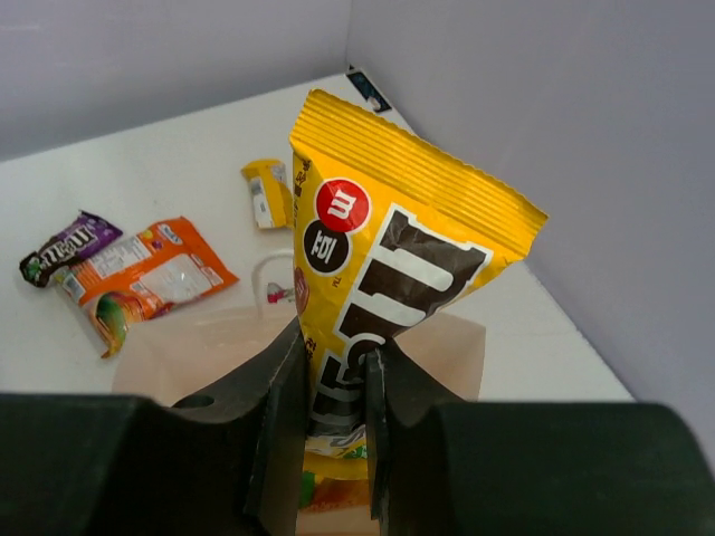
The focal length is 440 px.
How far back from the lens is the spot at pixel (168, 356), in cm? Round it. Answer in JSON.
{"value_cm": 26}
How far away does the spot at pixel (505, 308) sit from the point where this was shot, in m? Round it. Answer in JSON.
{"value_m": 0.59}
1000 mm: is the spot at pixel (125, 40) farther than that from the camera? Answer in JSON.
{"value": false}
